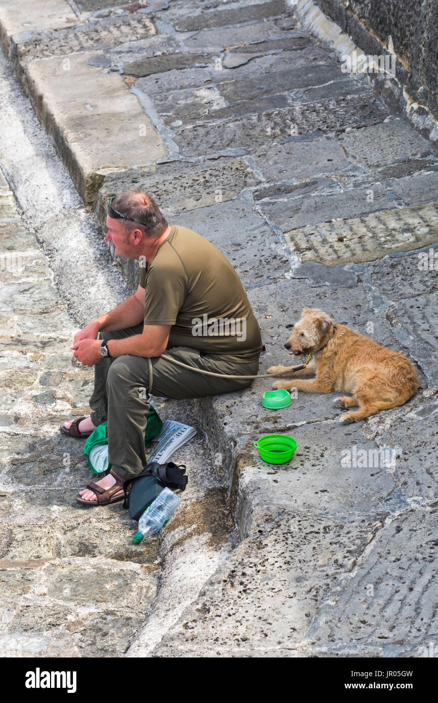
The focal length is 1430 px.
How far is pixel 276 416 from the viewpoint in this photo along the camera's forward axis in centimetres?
768

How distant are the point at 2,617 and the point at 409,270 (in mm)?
4126

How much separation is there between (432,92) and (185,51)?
4.61 metres

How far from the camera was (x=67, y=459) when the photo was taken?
866 cm

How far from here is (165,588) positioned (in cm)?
657

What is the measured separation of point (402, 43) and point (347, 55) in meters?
1.95

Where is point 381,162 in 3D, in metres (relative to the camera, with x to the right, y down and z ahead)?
(1.35, -1.57, 11.85)

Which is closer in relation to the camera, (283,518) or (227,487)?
(283,518)

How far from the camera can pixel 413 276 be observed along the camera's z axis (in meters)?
9.23

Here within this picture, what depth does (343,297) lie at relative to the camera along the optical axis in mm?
9180

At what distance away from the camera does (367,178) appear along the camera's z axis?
37.7 feet

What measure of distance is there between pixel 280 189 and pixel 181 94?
3338 millimetres

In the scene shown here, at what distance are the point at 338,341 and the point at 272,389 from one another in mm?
476

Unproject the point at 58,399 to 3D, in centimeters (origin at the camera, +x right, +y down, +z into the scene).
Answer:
(-109, 33, 973)

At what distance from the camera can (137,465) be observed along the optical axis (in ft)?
25.6

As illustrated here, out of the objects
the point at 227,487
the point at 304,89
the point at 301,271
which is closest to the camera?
the point at 227,487

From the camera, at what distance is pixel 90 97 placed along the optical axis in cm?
1476

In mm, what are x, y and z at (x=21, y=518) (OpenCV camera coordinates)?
(-1066, 900, 7703)

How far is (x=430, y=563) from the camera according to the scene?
537cm

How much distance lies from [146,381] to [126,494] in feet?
2.12

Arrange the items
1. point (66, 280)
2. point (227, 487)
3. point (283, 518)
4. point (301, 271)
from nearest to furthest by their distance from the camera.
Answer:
point (283, 518)
point (227, 487)
point (301, 271)
point (66, 280)

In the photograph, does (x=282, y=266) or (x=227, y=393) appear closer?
(x=227, y=393)
